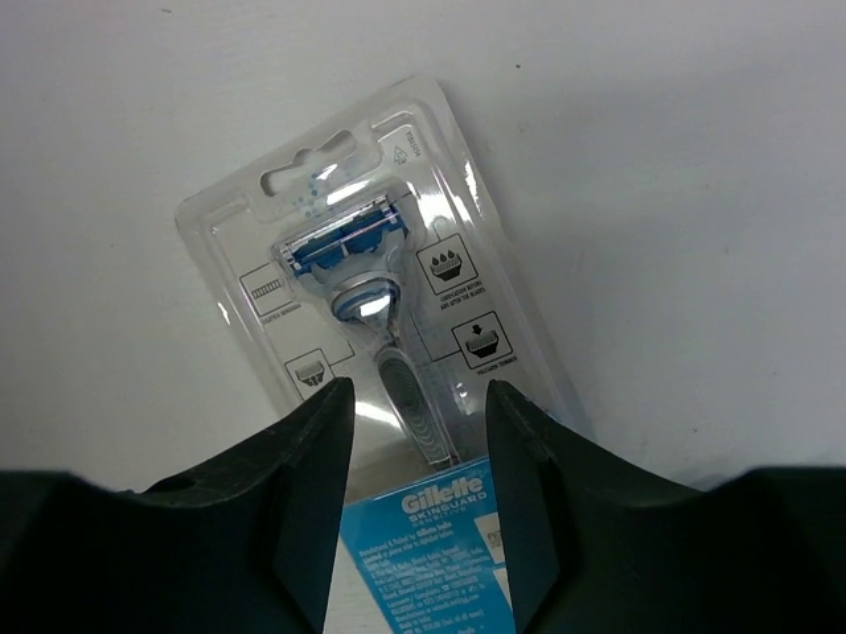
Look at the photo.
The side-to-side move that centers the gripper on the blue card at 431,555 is 0.7 centimetres to the right.
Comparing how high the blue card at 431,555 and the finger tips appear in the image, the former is lower.
